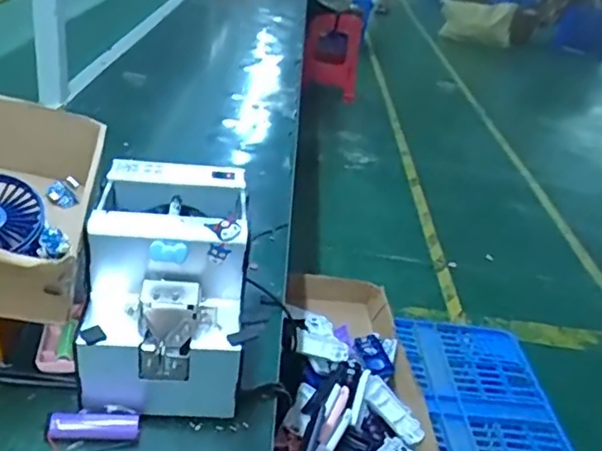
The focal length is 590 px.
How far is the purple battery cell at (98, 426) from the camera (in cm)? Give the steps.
Endpoints: (47, 426), (139, 428)
Real size ≈ 7.3 cm
Size in pixels = √((139 - 47)² + (428 - 426)²) = 92 px
Distance from the camera = focal length · real size / size in pixels = 590 · 7.3 / 92 = 46.8 cm
